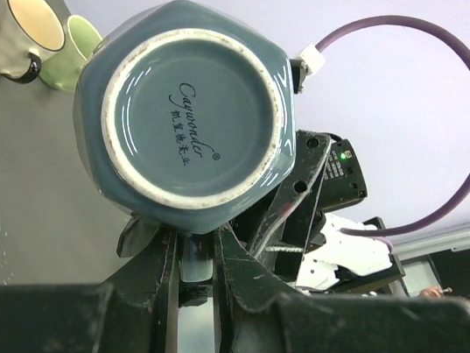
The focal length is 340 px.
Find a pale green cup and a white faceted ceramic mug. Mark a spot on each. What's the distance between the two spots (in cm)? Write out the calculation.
Pale green cup: pixel (62, 69), depth ≈ 50.9 cm
White faceted ceramic mug: pixel (24, 31), depth ≈ 40.5 cm
Offset across the image ≈ 1.3 cm
Depth offset = 50.9 - 40.5 = 10.4 cm
Straight-line distance = sqrt(offset across the image^2 + depth offset^2) = sqrt(1.3^2 + 10.4^2) = 10.5 cm
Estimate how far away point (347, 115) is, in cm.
67.3
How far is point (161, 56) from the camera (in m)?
0.086
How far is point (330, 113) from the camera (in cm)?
68.0
